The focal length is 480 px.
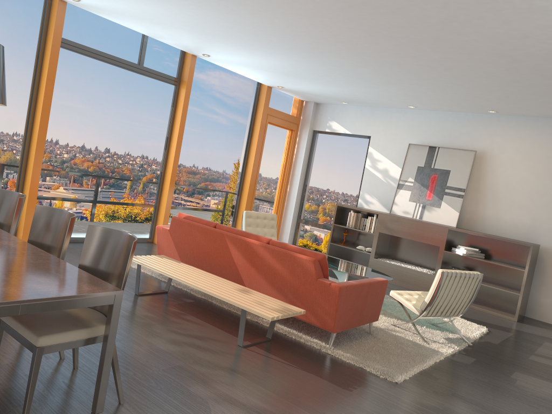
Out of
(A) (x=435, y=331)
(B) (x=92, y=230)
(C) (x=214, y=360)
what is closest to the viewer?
(B) (x=92, y=230)

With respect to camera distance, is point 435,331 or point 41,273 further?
point 435,331

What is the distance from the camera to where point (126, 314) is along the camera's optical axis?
4.34 metres

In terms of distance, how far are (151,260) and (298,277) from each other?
5.39ft

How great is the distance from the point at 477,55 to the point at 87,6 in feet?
15.6

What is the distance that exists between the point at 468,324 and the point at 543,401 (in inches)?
83.8

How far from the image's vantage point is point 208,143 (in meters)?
8.59

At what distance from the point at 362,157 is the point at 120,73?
4880mm

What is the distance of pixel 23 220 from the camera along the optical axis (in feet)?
20.1

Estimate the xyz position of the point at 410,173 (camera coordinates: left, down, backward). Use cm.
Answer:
(-243, -53, -863)

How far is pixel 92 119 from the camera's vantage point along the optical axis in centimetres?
680

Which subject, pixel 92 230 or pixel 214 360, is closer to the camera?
pixel 92 230

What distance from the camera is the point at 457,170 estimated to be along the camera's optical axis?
26.8 ft

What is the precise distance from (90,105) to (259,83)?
11.7ft

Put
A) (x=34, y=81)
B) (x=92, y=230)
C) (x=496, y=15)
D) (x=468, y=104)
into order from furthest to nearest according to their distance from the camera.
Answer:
(x=468, y=104)
(x=34, y=81)
(x=496, y=15)
(x=92, y=230)

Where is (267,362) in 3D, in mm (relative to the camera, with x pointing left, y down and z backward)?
(67, 1276, -3819)

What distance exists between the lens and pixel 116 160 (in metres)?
7.21

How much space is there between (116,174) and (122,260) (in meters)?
4.64

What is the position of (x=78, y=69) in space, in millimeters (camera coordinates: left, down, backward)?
(2689, -1811, -6507)

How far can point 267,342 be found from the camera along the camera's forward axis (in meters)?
4.28

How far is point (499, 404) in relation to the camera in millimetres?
3846

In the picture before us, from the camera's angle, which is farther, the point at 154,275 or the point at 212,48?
the point at 212,48

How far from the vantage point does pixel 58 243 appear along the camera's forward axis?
3368mm
